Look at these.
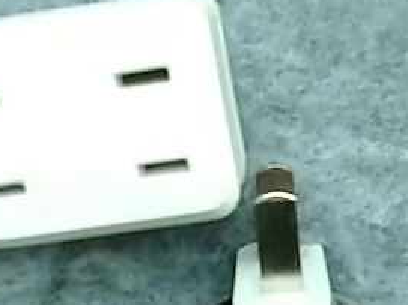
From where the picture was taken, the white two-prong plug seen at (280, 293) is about 4.3 inches away.
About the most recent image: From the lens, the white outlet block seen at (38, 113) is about 3.9 inches away.
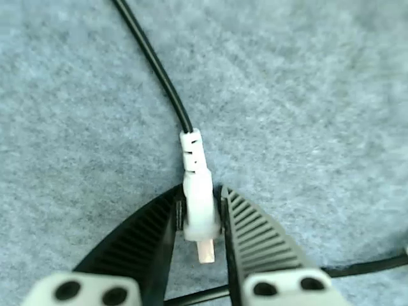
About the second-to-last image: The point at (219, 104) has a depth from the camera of 3.9 inches.
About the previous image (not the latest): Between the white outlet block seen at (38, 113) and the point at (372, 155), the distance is 2.2 inches.
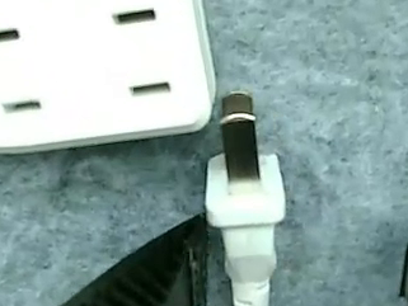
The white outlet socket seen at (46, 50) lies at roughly 4.0 inches from the camera.
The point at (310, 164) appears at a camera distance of 5.1 inches.
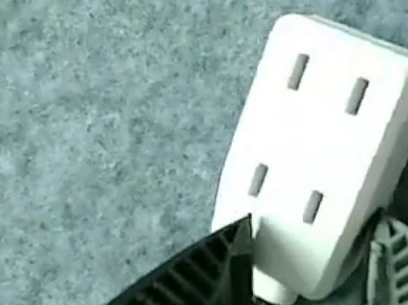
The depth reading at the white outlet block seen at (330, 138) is 4.5 inches.
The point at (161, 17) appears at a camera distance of 5.8 inches.
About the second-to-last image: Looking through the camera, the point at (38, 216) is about 5.2 inches away.
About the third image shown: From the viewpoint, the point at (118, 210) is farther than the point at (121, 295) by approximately 1.1 inches.
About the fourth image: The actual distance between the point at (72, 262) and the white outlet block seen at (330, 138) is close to 3.0 inches.
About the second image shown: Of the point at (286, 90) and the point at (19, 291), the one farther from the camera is the point at (19, 291).
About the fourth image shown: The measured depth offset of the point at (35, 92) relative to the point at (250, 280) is 1.5 inches.
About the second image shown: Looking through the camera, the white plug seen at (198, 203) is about 4.6 inches away.
